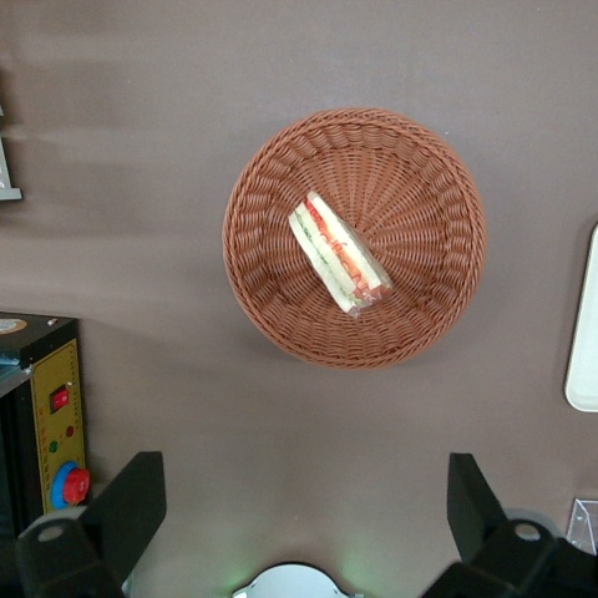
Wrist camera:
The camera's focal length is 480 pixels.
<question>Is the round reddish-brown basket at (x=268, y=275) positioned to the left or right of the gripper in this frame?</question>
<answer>Left.</answer>
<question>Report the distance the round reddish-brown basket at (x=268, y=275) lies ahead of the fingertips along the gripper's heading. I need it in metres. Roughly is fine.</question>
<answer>0.43 m in the pointing direction.</answer>
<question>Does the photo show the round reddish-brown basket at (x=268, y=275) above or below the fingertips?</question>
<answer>The round reddish-brown basket at (x=268, y=275) appears above the fingertips in the photo.</answer>
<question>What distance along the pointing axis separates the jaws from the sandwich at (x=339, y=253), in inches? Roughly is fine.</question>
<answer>Around 14 in to go.</answer>
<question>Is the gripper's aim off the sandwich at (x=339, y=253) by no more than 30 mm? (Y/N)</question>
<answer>N</answer>
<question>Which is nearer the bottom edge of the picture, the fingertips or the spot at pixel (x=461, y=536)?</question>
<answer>The spot at pixel (x=461, y=536) is closer to the bottom edge than the fingertips.</answer>
